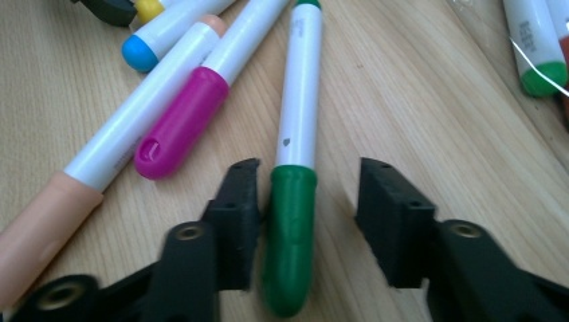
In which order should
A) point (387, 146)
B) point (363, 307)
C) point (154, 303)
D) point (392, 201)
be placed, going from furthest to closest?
point (387, 146) → point (363, 307) → point (392, 201) → point (154, 303)

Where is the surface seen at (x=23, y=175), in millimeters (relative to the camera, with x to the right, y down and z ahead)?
(-102, 5, 113)

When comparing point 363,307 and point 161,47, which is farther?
point 161,47

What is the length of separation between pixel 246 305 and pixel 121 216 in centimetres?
5.6

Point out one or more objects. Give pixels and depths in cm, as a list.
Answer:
- green-capped marker (295, 175): 10.2 cm

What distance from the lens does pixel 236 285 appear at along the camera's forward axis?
7.0 centimetres

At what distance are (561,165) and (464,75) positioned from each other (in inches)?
2.14

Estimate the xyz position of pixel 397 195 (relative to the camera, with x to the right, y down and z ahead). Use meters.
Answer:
(0.028, 0.008, 0.071)

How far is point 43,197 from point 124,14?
8.6cm

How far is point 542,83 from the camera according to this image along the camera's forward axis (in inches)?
4.95

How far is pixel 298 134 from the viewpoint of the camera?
0.108 metres

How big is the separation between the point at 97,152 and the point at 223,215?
0.065 metres

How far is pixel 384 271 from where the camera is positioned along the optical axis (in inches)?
2.96

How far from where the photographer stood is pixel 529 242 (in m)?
0.109

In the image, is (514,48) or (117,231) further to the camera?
(514,48)

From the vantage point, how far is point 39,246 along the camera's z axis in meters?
0.092

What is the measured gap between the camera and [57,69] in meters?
0.132

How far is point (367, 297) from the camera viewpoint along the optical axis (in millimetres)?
101
